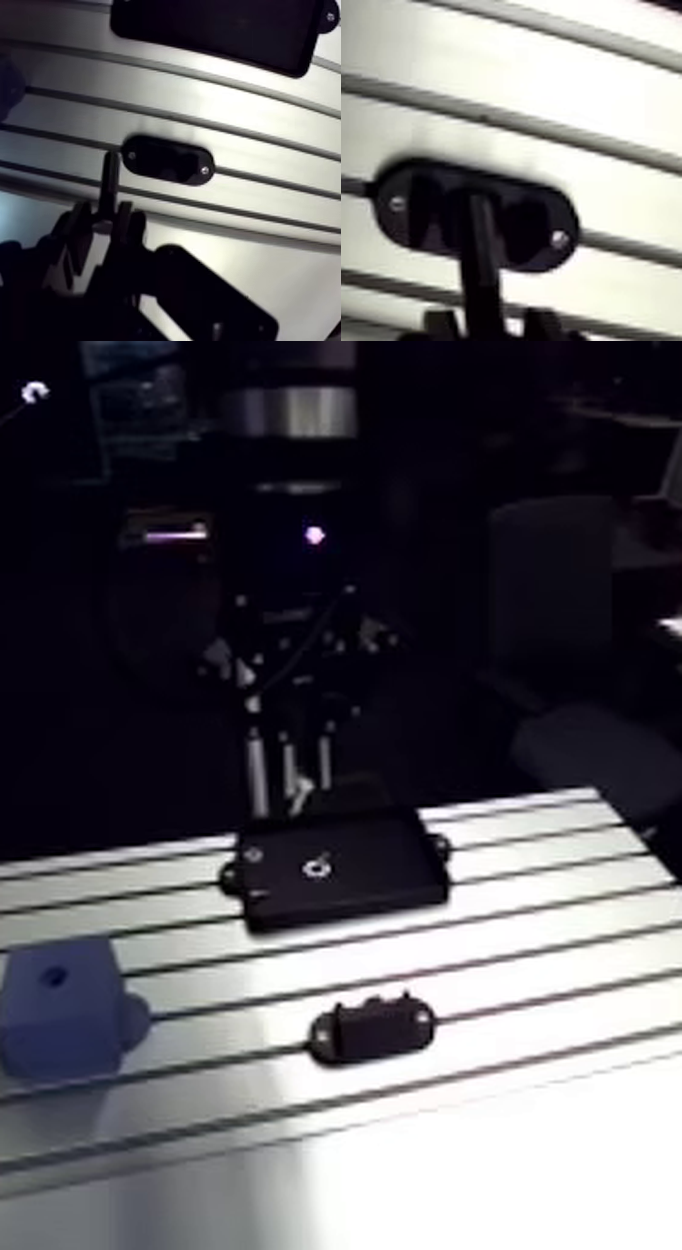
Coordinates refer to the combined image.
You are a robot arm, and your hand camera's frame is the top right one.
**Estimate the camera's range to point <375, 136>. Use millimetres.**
372

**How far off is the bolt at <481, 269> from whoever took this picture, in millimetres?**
186

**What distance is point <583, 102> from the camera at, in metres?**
0.382

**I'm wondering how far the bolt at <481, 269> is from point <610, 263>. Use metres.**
0.242

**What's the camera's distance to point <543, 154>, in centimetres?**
38.9

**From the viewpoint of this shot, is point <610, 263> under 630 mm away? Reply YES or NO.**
YES

